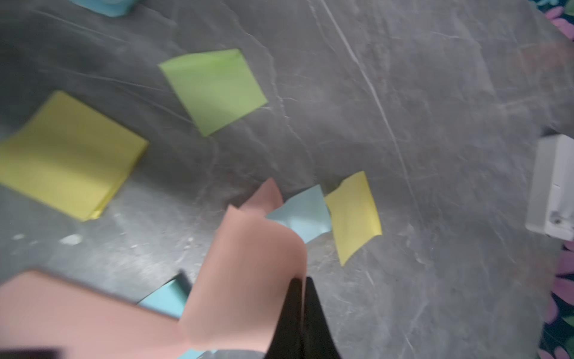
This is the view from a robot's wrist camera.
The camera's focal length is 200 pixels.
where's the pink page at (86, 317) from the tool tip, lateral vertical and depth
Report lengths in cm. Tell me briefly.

18.3 cm to the left, 9.3 cm down and 4.1 cm forward.

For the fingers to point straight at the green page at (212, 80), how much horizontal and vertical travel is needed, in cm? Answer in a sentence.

The offset is 8.8 cm to the left and 7.7 cm up.

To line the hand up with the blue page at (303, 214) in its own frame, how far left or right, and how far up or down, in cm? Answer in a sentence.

To line the gripper up with the blue page at (303, 214) in its own frame, it should move 0.7 cm to the right and 5.0 cm down.

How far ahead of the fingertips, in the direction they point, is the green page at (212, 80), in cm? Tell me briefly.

Roughly 16.1 cm ahead of the tips.

